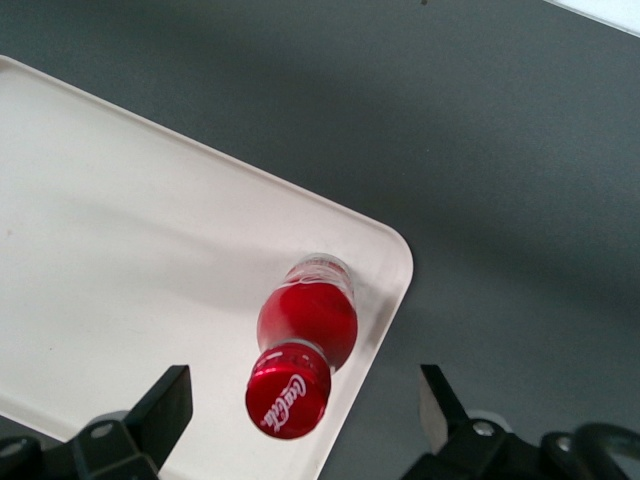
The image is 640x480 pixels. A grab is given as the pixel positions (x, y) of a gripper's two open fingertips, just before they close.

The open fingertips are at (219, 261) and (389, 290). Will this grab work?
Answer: No

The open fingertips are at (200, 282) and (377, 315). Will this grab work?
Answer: No

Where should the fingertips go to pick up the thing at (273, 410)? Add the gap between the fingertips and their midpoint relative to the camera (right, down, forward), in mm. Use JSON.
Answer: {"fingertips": [[234, 349], [355, 378]], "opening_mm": 51, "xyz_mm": [-12, 50, 156]}

